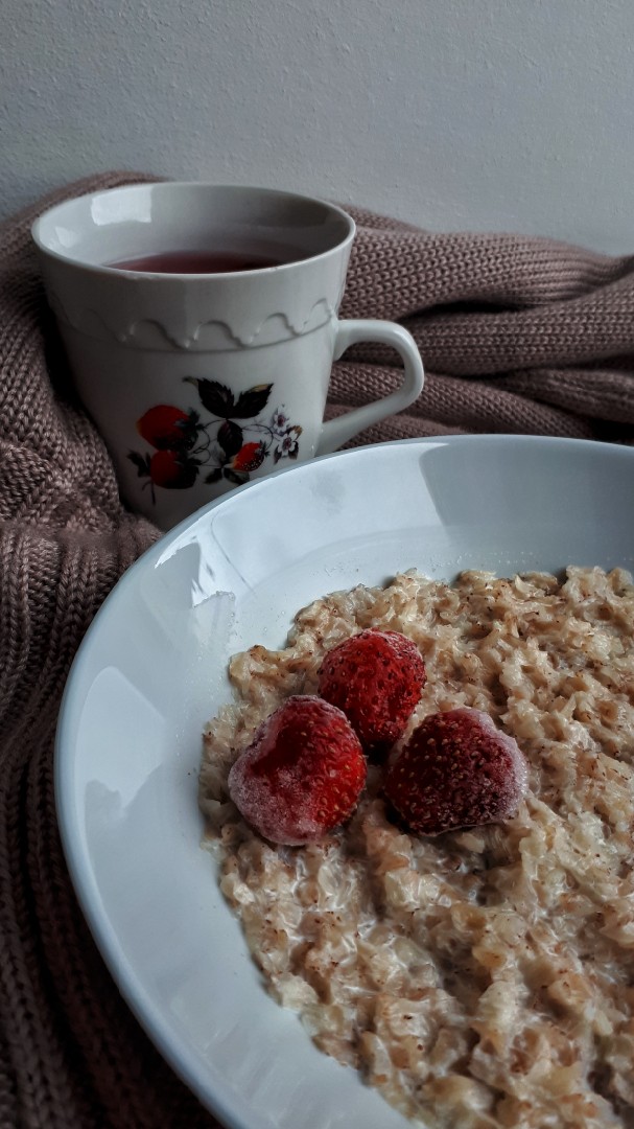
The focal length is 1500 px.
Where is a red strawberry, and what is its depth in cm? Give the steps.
Pixel: (299, 773)
Opposite edges: (265, 837), (333, 706)
Size in pixels = sqrt((333 - 265)^2 + (837 - 706)^2) = 148 px
Physical size ≈ 3.0 cm
Depth = focal length * physical size / size in pixels = 1500 * 3.0 / 148 = 30.4 cm
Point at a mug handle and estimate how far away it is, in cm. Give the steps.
Pixel: (388, 402)
Opposite edges: (328, 454), (397, 325)
Size in pixels = sqrt((397 - 328)^2 + (454 - 325)^2) = 146 px
Physical size ≈ 4.0 cm
Depth = focal length * physical size / size in pixels = 1500 * 4.0 / 146 = 41.1 cm
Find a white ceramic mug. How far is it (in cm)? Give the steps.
Pixel: (209, 330)
Opposite edges: (60, 206), (337, 446)
Size in pixels = sqrt((337 - 60)^2 + (446 - 206)^2) = 367 px
Physical size ≈ 9.3 cm
Depth = focal length * physical size / size in pixels = 1500 * 9.3 / 367 = 38.0 cm
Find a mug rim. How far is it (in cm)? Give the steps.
Pixel: (193, 274)
Opposite edges: (30, 234), (355, 227)
Size in pixels = sqrt((355 - 30)^2 + (234 - 227)^2) = 325 px
Physical size ≈ 8.1 cm
Depth = focal length * physical size / size in pixels = 1500 * 8.1 / 325 = 37.4 cm
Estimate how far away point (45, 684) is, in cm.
34.8
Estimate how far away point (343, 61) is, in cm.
46.1
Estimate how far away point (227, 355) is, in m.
0.368
